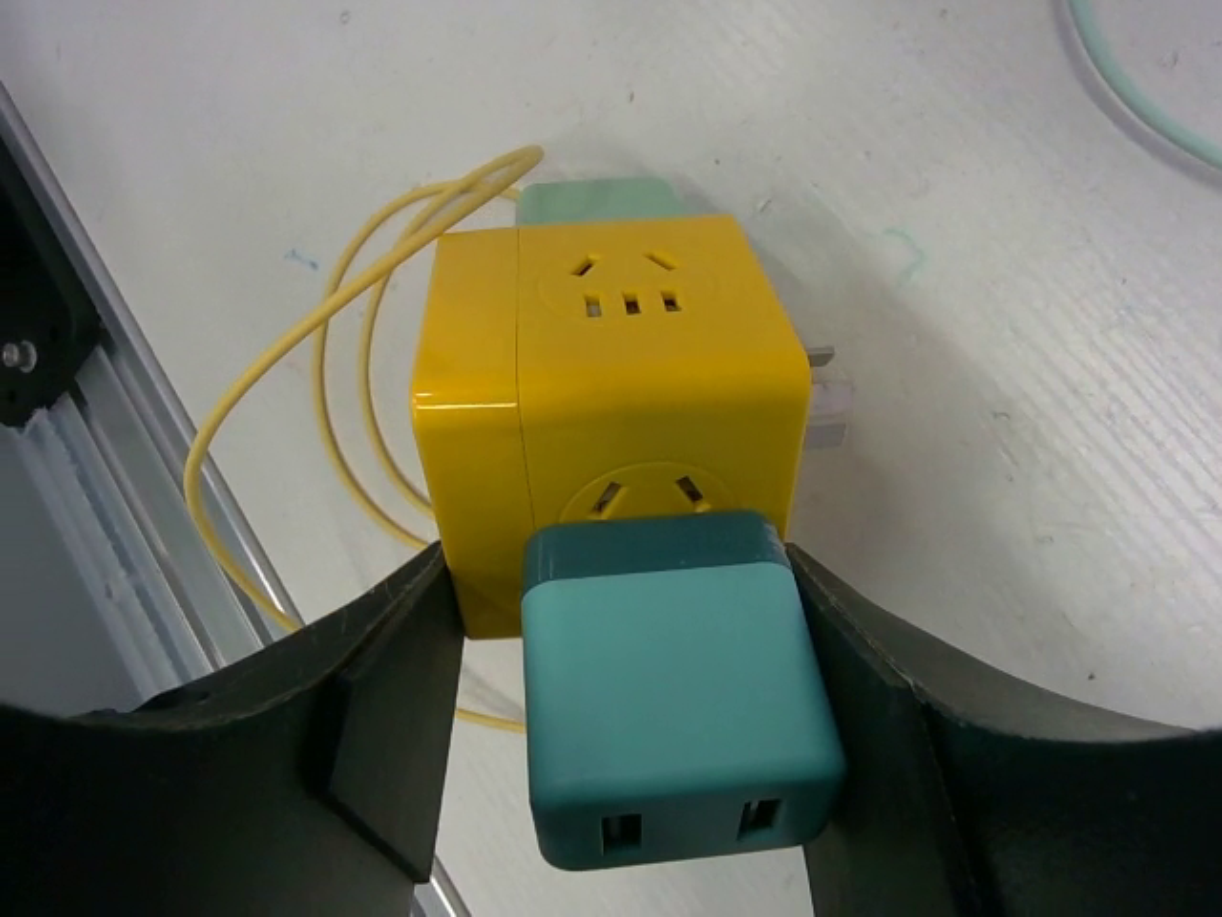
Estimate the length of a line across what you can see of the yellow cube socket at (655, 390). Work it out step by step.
Physical size ≈ 5.8 cm
Opposite edges: (420, 451), (805, 352)
Apparent size = sqrt((805 - 420)^2 + (451 - 352)^2) = 398 px
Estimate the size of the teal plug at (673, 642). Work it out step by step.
Physical size ≈ 4.7 cm
Opposite edges: (661, 517), (694, 856)
Apparent size = sqrt((694 - 661)^2 + (856 - 517)^2) = 341 px
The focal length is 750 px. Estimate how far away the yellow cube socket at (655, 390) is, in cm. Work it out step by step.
Distance from the camera = focal length * physical size / apparent size = 750 * 5.8 / 398 = 10.9 cm
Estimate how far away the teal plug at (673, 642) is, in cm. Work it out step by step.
Distance from the camera = focal length * physical size / apparent size = 750 * 4.7 / 341 = 10.3 cm
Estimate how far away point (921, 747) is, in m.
0.072
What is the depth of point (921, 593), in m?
0.181
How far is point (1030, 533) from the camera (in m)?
0.170
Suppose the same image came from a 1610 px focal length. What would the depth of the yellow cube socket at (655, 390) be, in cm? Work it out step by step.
Distance from the camera = focal length * physical size / apparent size = 1610 * 5.8 / 398 = 23.5 cm
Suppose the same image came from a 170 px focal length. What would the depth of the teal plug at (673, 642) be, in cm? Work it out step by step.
Distance from the camera = focal length * physical size / apparent size = 170 * 4.7 / 341 = 2.3 cm
